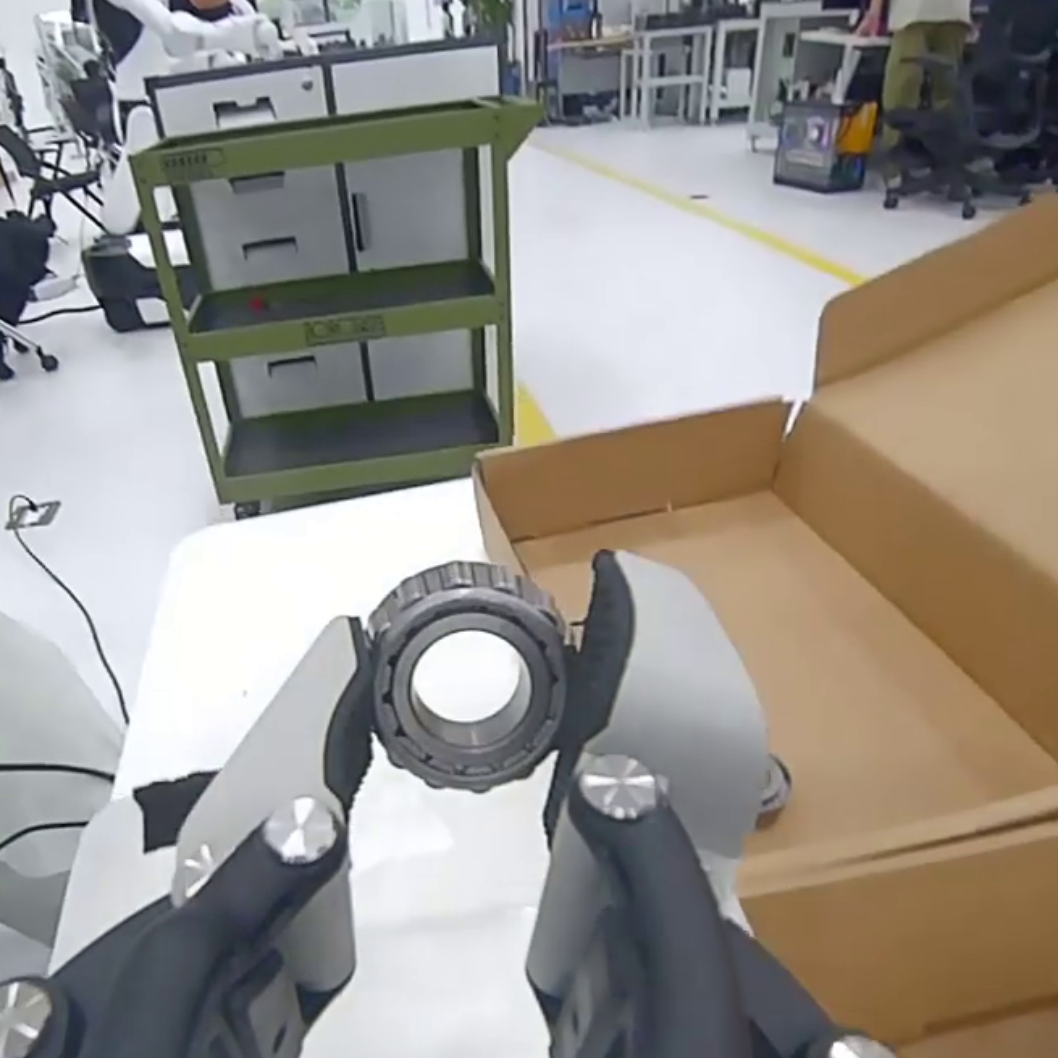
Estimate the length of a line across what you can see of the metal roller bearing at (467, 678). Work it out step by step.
Actual size ~ 3.7 cm
Edges: (467, 562), (467, 789)
Size in pixels = 789 - 562 = 227 px
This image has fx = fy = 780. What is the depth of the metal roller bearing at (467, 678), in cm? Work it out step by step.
Distance = focal length * actual size / size in pixels = 780 * 3.7 / 227 = 12.7 cm
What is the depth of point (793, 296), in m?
2.40
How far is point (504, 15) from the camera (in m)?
4.86
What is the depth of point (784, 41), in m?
3.89
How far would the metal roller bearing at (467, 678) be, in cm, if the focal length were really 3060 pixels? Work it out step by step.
Distance = focal length * actual size / size in pixels = 3060 * 3.7 / 227 = 49.9 cm
